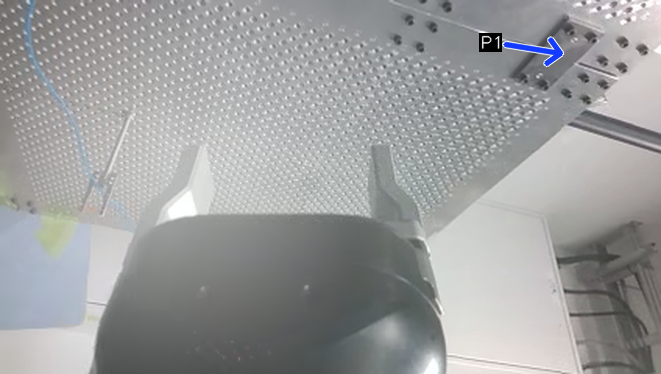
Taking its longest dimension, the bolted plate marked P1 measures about 3.9 in.
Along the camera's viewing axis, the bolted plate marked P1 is 22.1 in out.
